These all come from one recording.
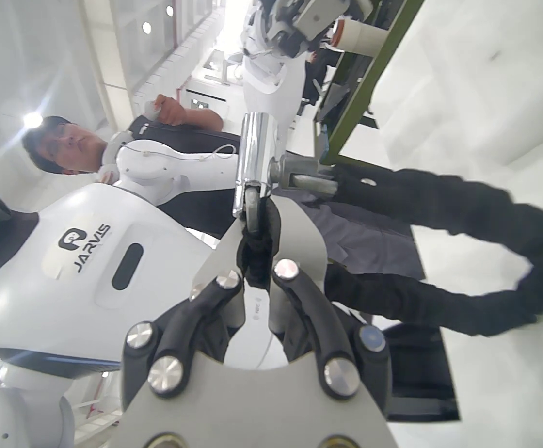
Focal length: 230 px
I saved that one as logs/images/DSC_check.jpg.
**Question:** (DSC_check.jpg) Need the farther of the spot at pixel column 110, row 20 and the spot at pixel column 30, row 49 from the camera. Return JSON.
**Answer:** {"result": "spot at pixel column 110, row 20"}

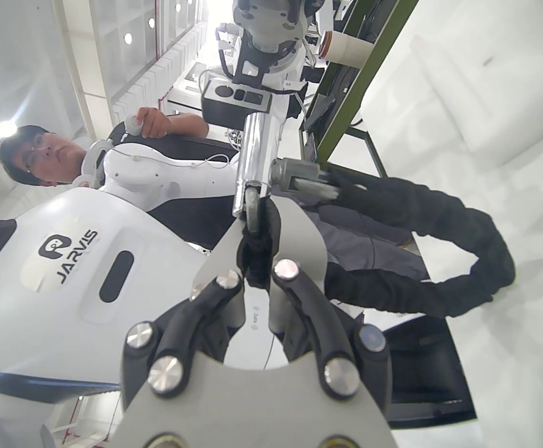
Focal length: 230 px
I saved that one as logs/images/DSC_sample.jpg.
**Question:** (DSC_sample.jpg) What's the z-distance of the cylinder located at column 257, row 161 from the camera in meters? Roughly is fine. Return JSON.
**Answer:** {"result_m": 0.1}

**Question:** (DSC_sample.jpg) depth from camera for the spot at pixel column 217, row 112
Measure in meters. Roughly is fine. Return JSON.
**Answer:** {"result_m": 0.2}

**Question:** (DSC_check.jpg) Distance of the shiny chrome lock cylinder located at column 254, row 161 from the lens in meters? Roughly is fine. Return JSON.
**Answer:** {"result_m": 0.1}

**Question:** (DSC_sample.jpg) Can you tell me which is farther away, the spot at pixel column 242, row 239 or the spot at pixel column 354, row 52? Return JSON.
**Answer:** {"result": "spot at pixel column 354, row 52"}

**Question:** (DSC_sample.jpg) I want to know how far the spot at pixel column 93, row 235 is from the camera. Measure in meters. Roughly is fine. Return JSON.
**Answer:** {"result_m": 0.3}

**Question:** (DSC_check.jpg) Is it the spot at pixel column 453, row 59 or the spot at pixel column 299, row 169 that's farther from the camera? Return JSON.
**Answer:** {"result": "spot at pixel column 453, row 59"}

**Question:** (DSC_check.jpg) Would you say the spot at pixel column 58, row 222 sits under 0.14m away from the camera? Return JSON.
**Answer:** {"result": false}

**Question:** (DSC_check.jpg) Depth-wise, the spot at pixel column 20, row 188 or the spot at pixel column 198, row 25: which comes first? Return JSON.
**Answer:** {"result": "spot at pixel column 20, row 188"}

